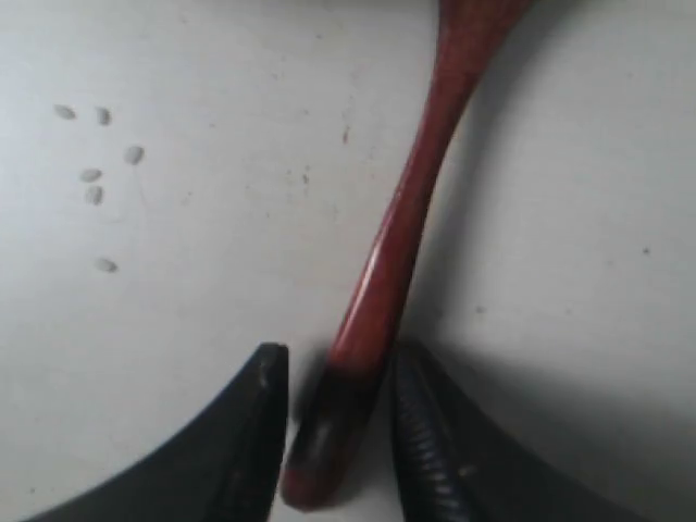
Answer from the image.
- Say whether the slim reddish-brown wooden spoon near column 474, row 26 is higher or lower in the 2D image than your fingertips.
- higher
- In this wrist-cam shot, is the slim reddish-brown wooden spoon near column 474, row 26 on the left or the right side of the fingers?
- right
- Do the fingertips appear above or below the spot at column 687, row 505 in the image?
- above
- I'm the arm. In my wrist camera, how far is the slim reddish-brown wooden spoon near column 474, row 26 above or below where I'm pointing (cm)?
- 7.4 centimeters up
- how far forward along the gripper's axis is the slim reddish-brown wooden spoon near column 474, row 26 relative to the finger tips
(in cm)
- 2.3 centimeters
